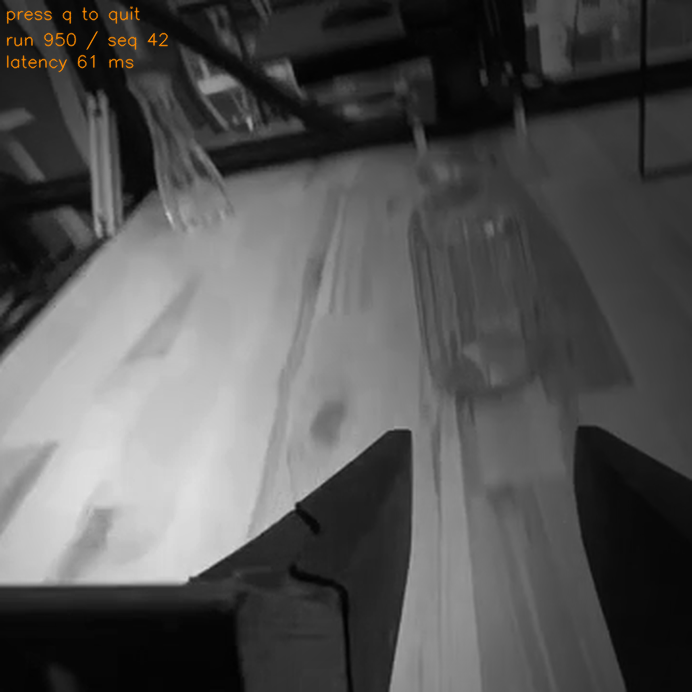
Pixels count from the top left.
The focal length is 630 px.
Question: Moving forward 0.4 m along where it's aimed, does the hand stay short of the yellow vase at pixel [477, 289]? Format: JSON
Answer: {"result": false}

